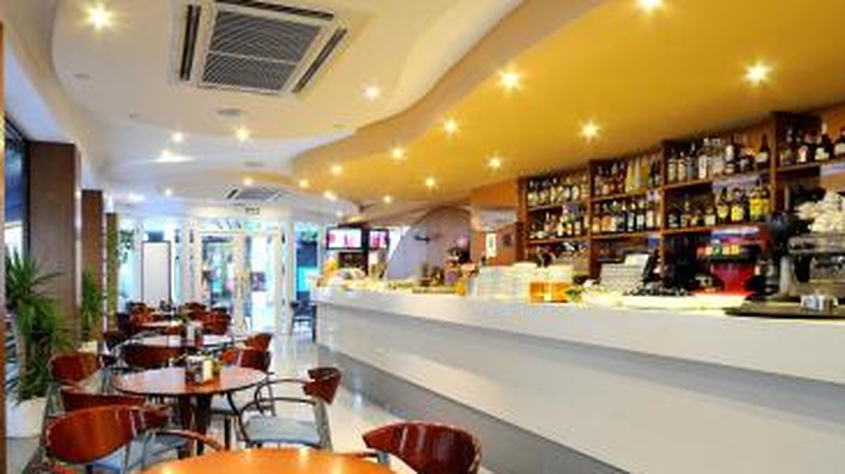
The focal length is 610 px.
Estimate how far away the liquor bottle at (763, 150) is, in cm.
492.6
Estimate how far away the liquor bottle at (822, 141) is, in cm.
453.1
